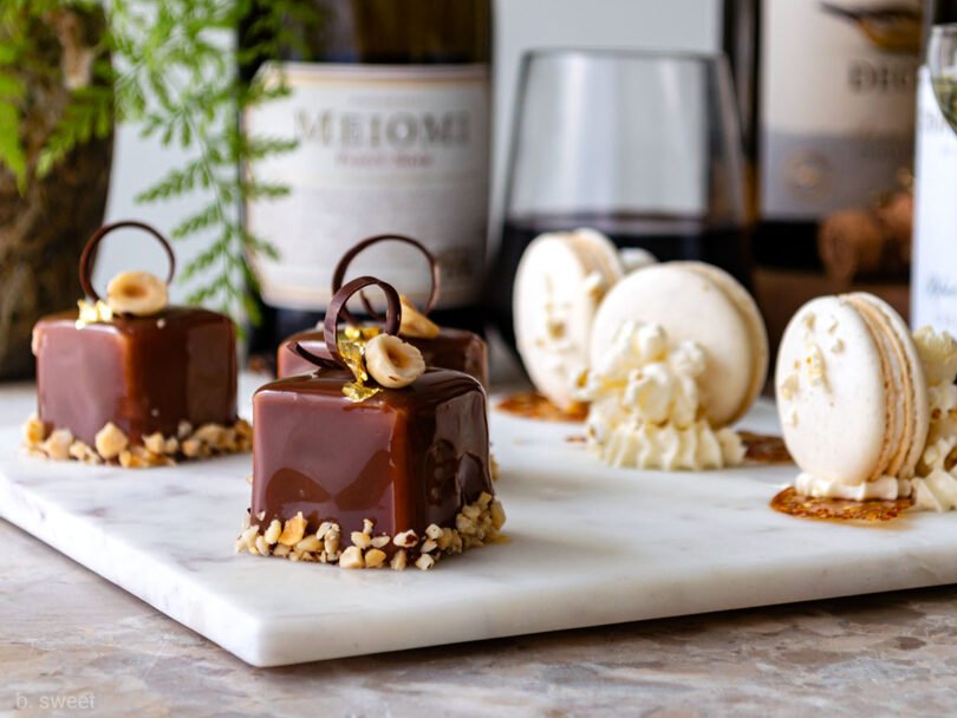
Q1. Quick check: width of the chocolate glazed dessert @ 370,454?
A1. approximately 5.0 centimeters

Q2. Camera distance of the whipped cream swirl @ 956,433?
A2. approximately 64.6 centimeters

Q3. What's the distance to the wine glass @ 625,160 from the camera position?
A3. approximately 83.5 centimeters

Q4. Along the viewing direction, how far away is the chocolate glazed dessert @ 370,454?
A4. approximately 58.0 centimeters

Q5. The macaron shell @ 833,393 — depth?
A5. approximately 64.1 centimeters

